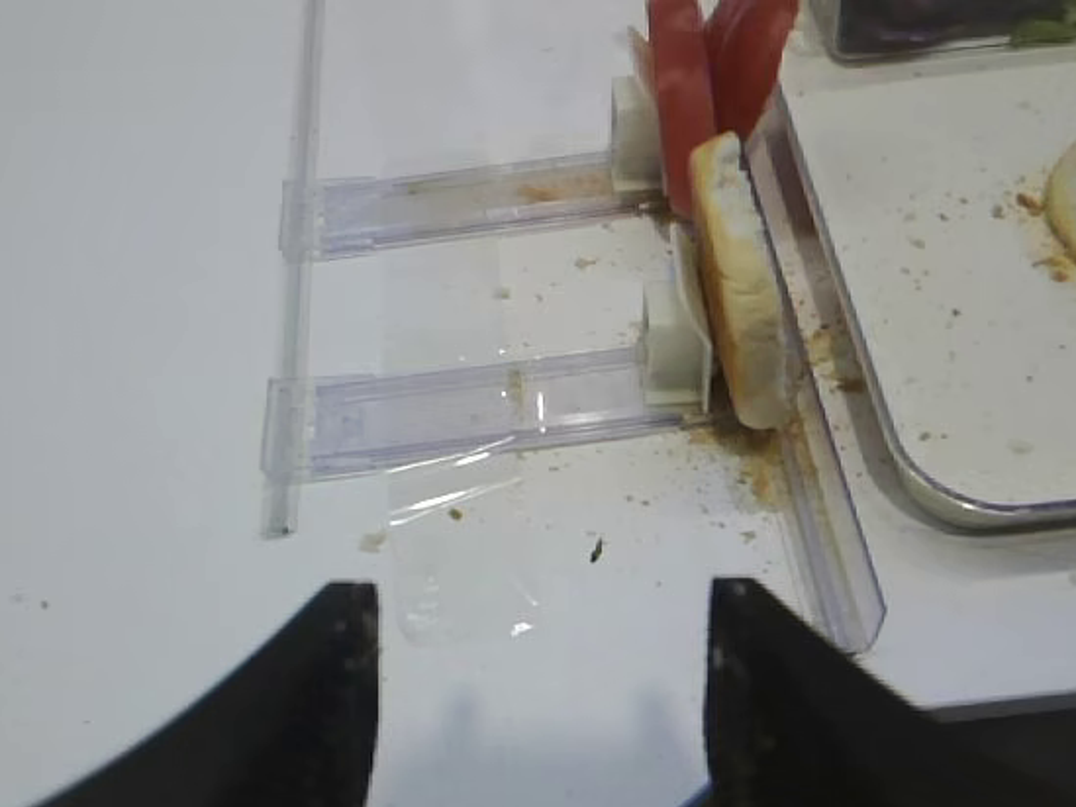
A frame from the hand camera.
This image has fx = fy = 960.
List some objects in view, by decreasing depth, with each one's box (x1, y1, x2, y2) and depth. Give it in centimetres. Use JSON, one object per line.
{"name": "clear acrylic rack", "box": [263, 33, 884, 652], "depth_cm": 33.7}
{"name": "red plastic piece", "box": [706, 0, 798, 141], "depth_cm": 32.5}
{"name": "red plastic piece", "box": [647, 0, 717, 217], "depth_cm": 31.9}
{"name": "bread slice", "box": [690, 131, 790, 429], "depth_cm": 25.3}

